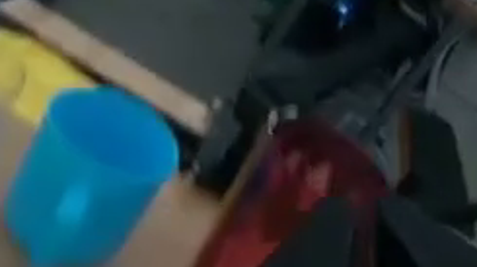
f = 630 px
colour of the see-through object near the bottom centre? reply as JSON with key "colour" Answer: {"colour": "red"}
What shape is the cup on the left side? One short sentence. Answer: It's a round, open-topped cup that looks roughly cylindrical.
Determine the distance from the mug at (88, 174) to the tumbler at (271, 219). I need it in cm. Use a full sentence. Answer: The real-world distance between the mug at (88, 174) and the tumbler at (271, 219) is approximately 10.8 cm.
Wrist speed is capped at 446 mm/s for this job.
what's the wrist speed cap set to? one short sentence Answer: The wrist speed cap is 446 mm/s.
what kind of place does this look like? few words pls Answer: cluttered indoor work area
